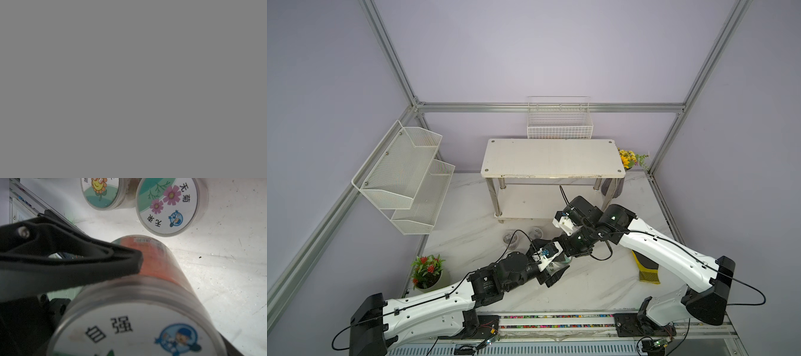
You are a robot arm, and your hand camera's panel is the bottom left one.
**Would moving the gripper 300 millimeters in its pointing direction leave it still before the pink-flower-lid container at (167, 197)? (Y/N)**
N

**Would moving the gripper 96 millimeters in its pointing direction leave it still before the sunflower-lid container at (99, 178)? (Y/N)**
Y

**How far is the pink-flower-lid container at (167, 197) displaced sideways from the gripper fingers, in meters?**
0.038 to the right

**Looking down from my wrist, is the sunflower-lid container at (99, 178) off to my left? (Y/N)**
Y

